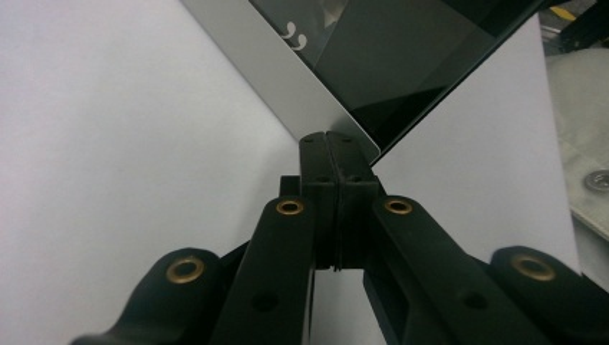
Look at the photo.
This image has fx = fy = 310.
true distance the spot at <569, 26> to the spot at <369, 184> - 142.4 cm
the spot at <374, 262> camera depth - 7.6 cm
depth of the spot at <451, 151> - 12.8 cm
dist the spot at <219, 219> to the spot at <451, 151> - 9.6 cm
the spot at <219, 219> depth value - 10.5 cm
